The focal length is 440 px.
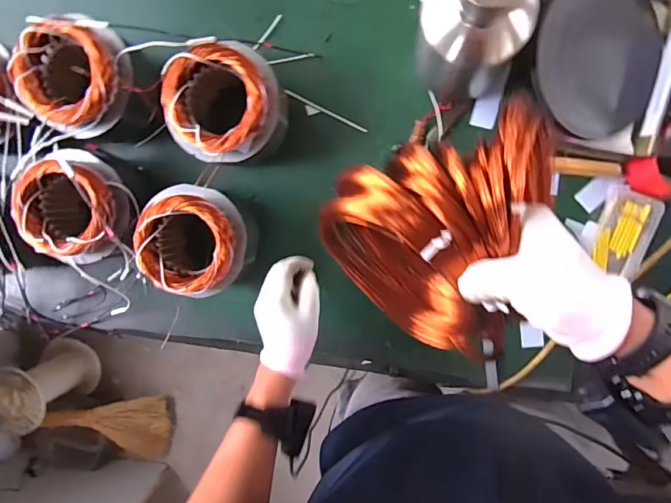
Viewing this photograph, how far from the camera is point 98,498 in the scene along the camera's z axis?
1.37 m

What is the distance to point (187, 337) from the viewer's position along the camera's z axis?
0.69 m

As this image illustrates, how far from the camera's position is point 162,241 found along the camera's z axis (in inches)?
23.68

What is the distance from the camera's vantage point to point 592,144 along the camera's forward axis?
22.63 inches

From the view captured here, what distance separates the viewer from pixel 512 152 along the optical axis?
297 millimetres

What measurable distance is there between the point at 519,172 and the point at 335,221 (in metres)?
0.16

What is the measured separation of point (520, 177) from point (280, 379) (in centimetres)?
35.2

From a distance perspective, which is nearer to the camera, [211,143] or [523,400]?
[211,143]

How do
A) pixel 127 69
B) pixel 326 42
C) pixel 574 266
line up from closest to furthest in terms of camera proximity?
1. pixel 574 266
2. pixel 127 69
3. pixel 326 42

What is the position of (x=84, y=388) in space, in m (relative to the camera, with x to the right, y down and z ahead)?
(-0.904, 0.493, 1.552)

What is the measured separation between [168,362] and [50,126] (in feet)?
3.64

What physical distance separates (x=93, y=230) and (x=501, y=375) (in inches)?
24.27

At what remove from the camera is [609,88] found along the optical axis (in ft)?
1.90

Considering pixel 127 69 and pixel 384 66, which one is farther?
pixel 384 66

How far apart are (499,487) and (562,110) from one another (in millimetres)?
457

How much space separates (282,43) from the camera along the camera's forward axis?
25.79 inches

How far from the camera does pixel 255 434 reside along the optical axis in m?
0.49

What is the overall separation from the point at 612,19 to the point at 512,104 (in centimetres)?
40.1

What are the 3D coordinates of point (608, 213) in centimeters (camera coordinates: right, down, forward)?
(39.1, -5.3, 63.3)

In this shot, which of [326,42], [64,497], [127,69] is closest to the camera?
[127,69]

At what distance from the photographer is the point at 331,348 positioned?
28.37 inches

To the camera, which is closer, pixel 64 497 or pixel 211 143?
pixel 211 143

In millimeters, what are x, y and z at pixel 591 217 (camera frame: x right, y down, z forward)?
(369, -49, 638)
